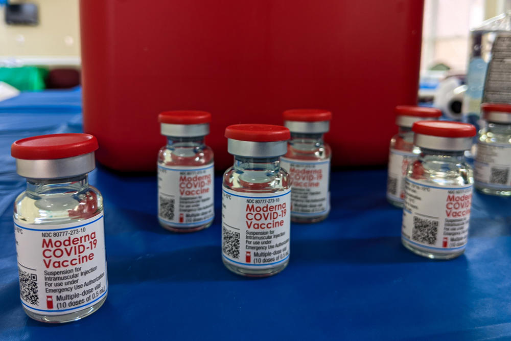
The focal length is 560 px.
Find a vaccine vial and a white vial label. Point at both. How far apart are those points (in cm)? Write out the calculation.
Vaccine vial: at (60, 228), depth ~ 14.0 cm
White vial label: at (61, 266), depth ~ 14.1 cm
Gap across the image ~ 1.0 cm
Depth gap = 14.1 - 14.0 = 0.1 cm
Straight-line distance = sqrt(gap across the image**2 + depth gap**2) = sqrt(1.0**2 + 0.1**2) = 1.0 cm
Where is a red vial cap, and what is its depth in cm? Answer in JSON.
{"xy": [53, 146], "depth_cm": 13.6}
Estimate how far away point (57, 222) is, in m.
0.141
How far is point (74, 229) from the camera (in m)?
0.141
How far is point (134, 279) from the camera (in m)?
0.164
